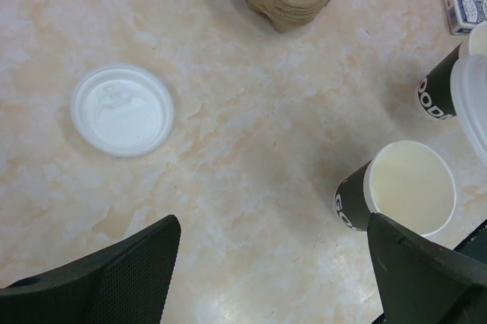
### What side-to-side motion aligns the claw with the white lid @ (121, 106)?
left by 15.5 cm

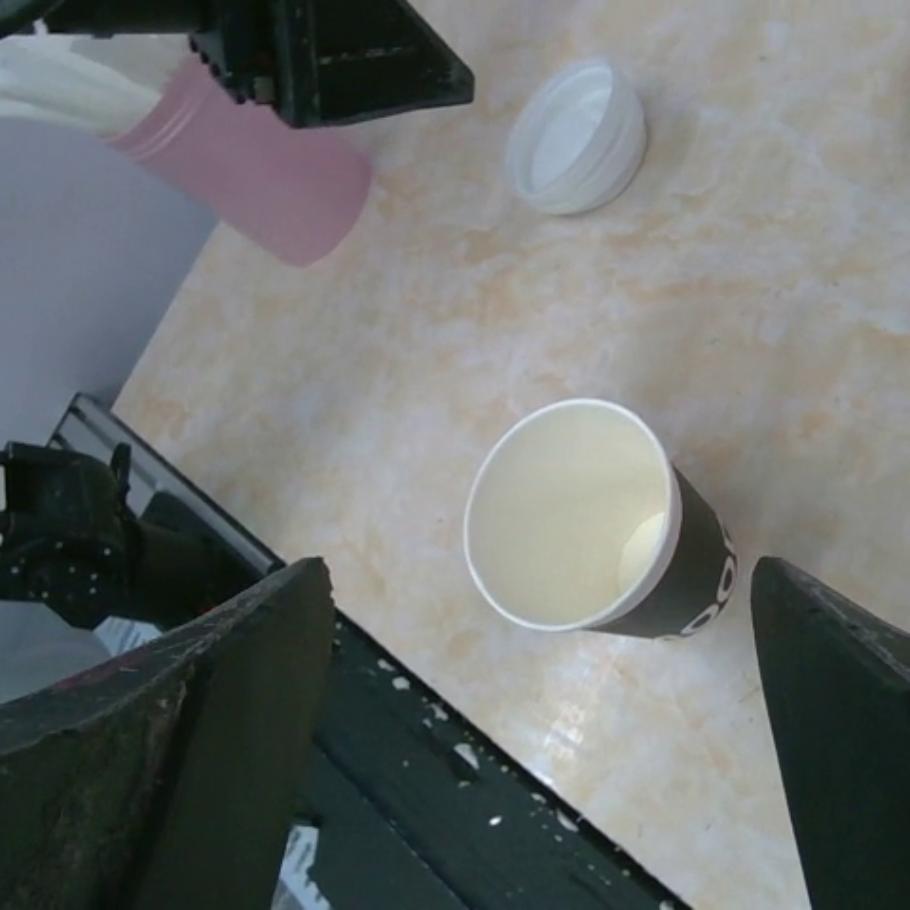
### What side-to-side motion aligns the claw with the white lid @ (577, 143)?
right by 1.3 cm

